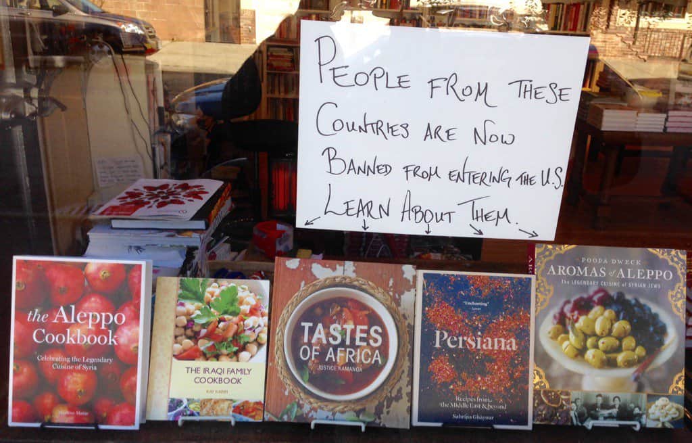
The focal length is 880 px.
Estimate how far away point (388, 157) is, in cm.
138.2
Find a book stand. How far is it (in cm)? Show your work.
Location: (207, 419)
Edge pixels: (178, 419), (234, 418)
Span in pixels = sqrt((234 - 178)^2 + (419 - 418)^2) = 56 px
Physical span ≈ 8.7 cm
Distance = focal length * physical span / span in pixels = 880 * 8.7 / 56 = 136.7 cm
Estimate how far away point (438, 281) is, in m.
1.38
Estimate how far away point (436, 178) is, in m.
1.39
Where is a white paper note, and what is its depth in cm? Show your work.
Location: (435, 128)
Edge pixels: (300, 130), (572, 128)
Span in pixels = sqrt((572 - 300)^2 + (130 - 128)^2) = 272 px
Physical span ≈ 42.4 cm
Distance = focal length * physical span / span in pixels = 880 * 42.4 / 272 = 137.2 cm
